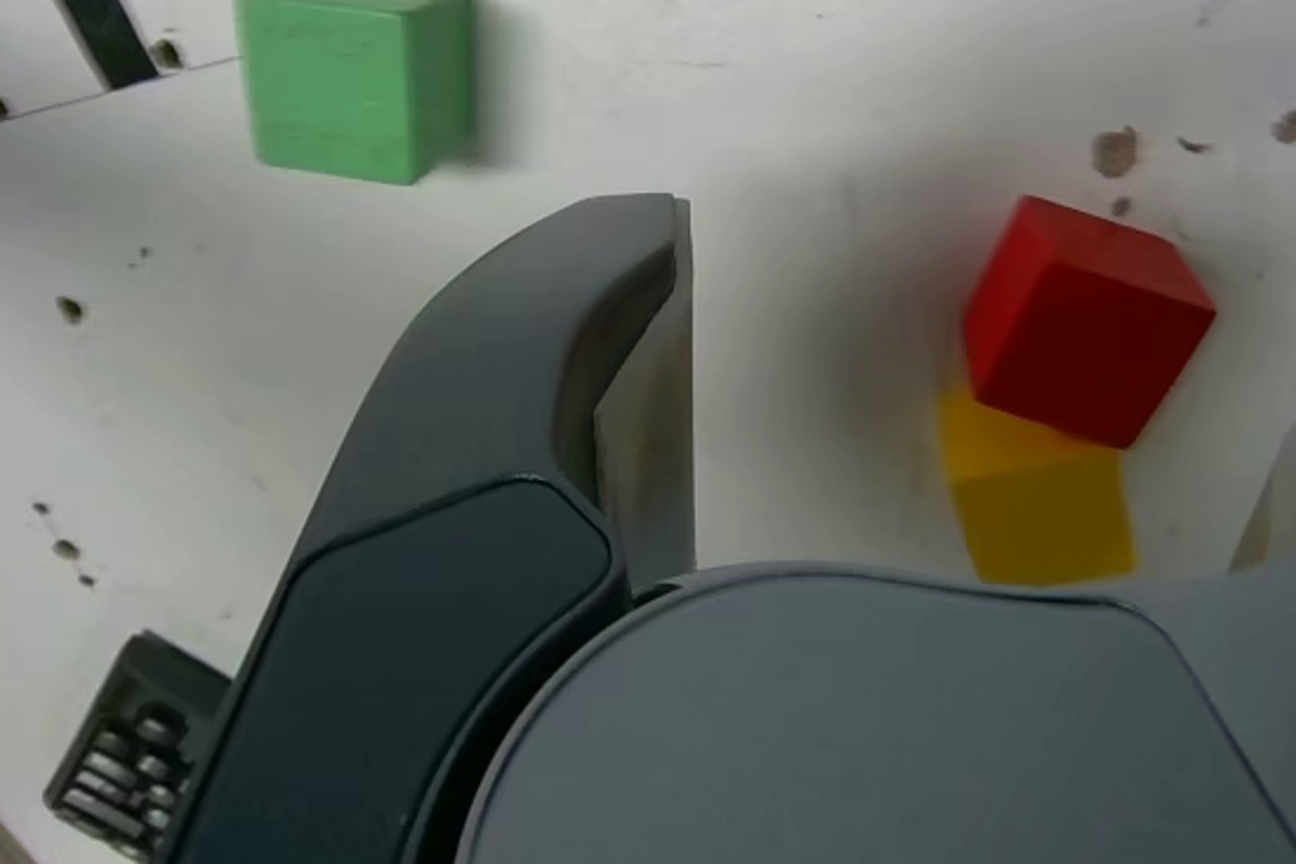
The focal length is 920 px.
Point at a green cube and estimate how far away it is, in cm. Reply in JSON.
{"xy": [359, 60], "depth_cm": 20.1}
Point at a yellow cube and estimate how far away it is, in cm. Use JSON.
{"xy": [1037, 497], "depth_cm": 23.0}
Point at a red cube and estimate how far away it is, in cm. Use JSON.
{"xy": [1085, 321], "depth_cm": 20.2}
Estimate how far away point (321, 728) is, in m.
0.062
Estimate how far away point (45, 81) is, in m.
0.266
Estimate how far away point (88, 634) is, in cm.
38.8
